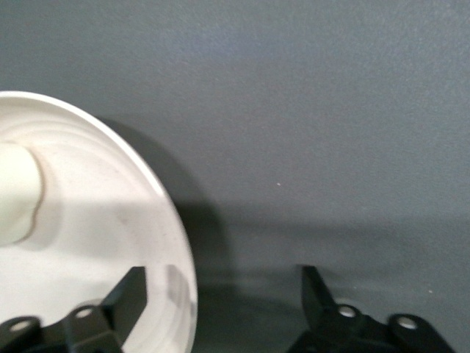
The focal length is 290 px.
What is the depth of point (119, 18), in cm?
16.0
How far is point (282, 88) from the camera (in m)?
0.15
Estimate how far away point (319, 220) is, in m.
0.15
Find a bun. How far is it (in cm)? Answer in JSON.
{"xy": [15, 202], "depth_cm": 18.4}
